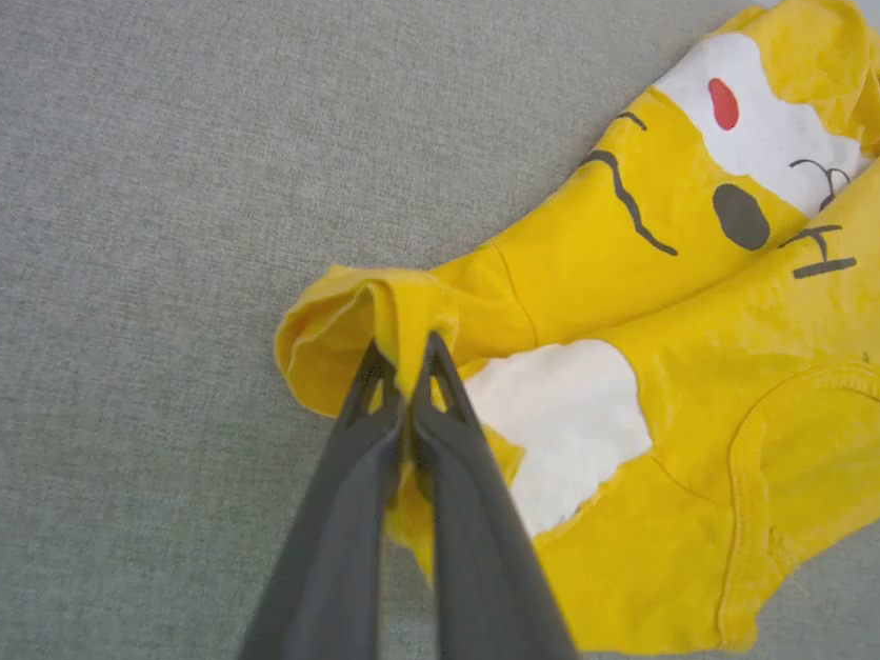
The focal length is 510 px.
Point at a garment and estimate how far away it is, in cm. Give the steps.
Location: (717, 372)
Endpoints: (583, 161), (824, 548)
Size in the image = sqrt((824 - 583)^2 + (548 - 161)^2) = 456 px
Actual size: about 17.1 cm
Distance = focal length * actual size / size in the image = 510 * 17.1 / 456 = 19.1 cm
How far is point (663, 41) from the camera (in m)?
0.260
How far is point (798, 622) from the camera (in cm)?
17.3
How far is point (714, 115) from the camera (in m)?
0.231
